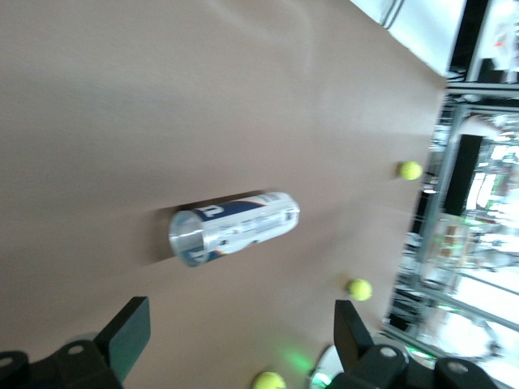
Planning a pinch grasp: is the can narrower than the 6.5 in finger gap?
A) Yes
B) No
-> A
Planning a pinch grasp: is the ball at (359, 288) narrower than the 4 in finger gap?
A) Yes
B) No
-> A
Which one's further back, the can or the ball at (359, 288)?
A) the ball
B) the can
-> A
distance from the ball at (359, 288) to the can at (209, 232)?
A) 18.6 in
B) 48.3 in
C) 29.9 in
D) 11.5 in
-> C
